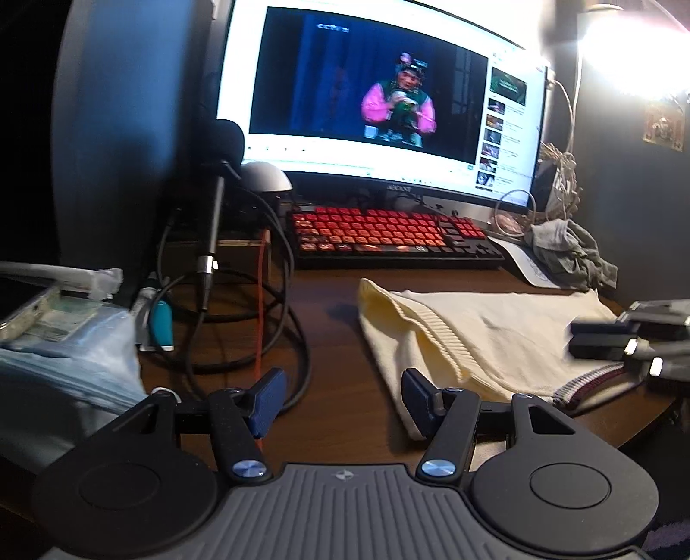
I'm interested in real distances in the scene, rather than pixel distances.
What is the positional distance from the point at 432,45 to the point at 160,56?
42.1 cm

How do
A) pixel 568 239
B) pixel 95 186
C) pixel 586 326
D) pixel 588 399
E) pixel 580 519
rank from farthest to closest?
pixel 568 239
pixel 588 399
pixel 586 326
pixel 95 186
pixel 580 519

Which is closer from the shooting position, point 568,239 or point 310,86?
point 310,86

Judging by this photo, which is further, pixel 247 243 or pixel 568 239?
pixel 568 239

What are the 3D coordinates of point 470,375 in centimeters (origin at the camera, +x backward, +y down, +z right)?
(-23.1, 5.7, 9.7)

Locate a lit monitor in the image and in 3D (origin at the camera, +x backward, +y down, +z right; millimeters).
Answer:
[379, 98], at (-431, -318, 52)

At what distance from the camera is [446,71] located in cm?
42.3

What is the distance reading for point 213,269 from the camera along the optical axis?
0.296 m

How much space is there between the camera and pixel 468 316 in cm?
31.7

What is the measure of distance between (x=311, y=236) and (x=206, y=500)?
40.0 cm

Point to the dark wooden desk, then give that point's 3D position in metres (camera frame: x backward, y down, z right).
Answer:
(336, 310), at (-0.334, 0.009, -0.010)

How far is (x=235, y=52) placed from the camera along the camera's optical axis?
0.346 meters

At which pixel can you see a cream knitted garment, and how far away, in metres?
[486, 340], 0.285 metres

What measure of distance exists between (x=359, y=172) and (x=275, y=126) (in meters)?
0.152

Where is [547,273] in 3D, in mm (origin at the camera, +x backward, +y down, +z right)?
(-515, -53, 376)

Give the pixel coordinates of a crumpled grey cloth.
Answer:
(569,252)

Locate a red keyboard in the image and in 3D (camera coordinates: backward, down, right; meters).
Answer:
(387, 234), at (-0.470, -0.099, 0.063)

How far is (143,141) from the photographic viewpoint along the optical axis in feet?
0.805

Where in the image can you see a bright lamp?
(634, 48)

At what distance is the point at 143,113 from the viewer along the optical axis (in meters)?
0.229

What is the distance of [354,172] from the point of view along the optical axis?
48.2cm

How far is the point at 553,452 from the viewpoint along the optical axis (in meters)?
0.058

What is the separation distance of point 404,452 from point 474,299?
0.224 metres
